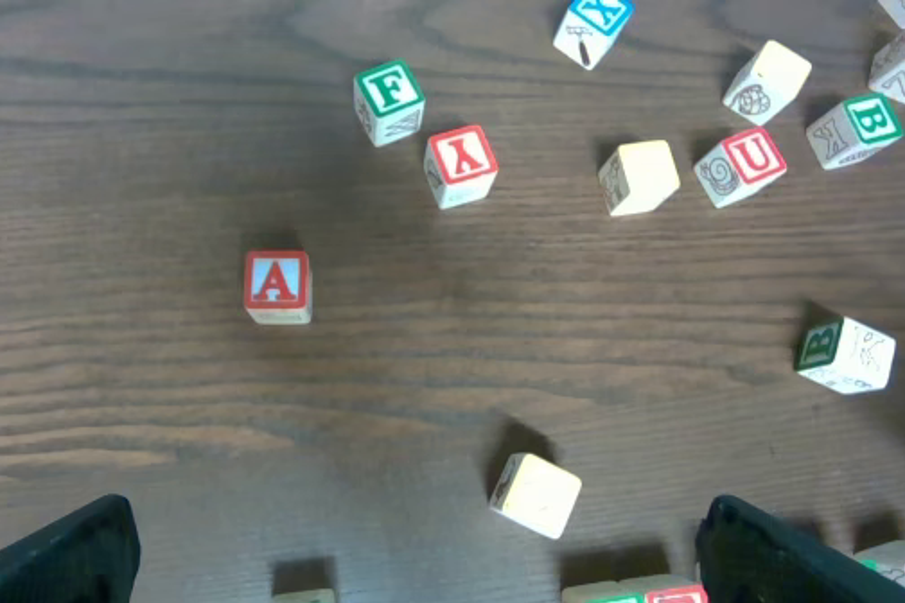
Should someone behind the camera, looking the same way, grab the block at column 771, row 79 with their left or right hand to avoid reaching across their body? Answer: right
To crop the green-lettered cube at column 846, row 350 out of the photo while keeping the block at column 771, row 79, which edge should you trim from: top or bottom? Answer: bottom
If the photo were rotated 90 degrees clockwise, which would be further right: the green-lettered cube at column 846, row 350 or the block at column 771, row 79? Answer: the block
